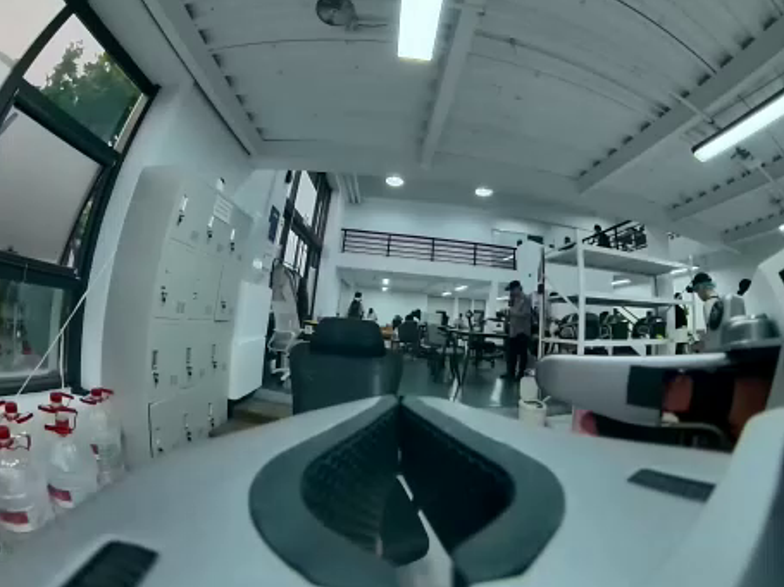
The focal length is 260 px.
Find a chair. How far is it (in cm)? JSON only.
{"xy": [345, 364], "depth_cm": 113.2}
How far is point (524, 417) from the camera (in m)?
2.127
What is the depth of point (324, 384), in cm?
107.0
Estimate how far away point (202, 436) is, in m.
1.394
